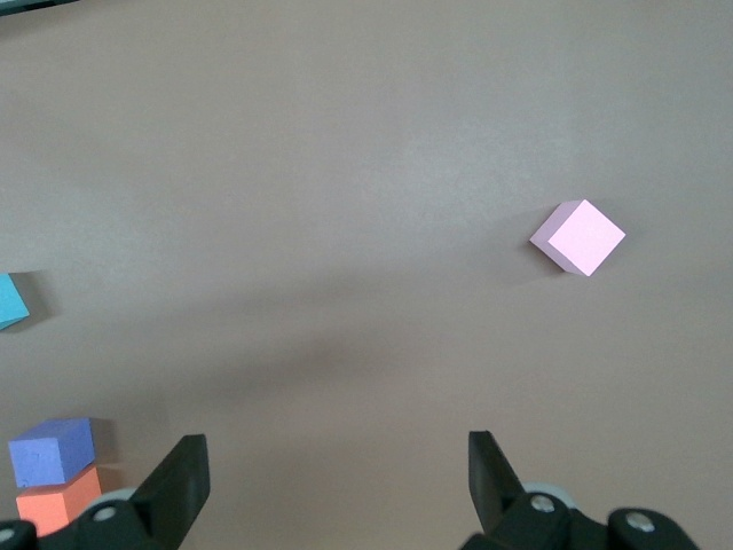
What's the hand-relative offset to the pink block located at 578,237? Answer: right 9.4 in, up 2.6 in and forward 12.4 in
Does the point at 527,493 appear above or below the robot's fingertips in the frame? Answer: below
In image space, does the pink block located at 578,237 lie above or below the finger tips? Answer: above
